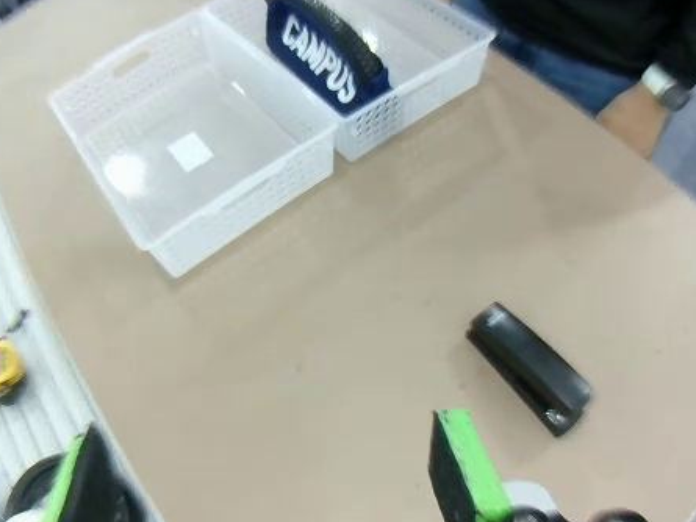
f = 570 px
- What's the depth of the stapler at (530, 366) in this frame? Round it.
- 16 inches
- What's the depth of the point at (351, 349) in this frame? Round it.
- 19 inches
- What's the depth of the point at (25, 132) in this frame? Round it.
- 26 inches
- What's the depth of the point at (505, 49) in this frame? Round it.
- 29 inches
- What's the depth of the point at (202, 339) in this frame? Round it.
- 19 inches
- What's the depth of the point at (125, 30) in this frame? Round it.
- 30 inches
